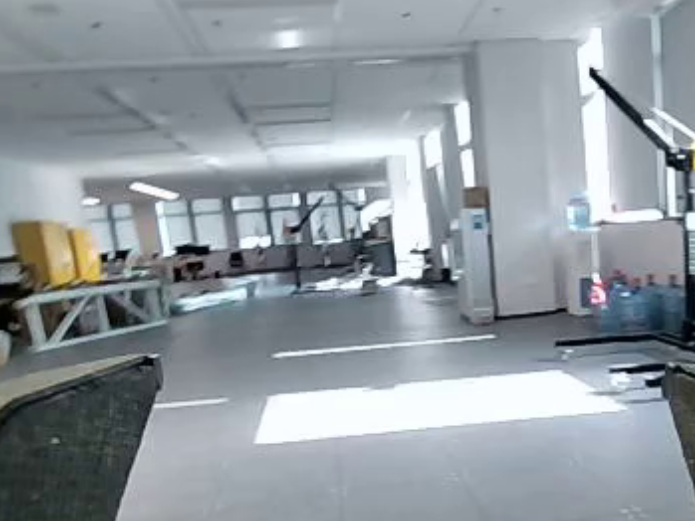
* **pixel <30, 498> depth:** 6.9 centimeters.
* **pixel <22, 462> depth:** 6.8 centimeters.
* **camera depth of pixel <122, 412>:** 8.9 centimeters.
* **pixel <106, 504> ↔ pixel <30, 498> distance:** 1.6 centimeters.
* **pixel <46, 414> distance from viewpoint:** 7.3 centimeters.
* **pixel <106, 504> range from camera:** 8.4 centimeters.
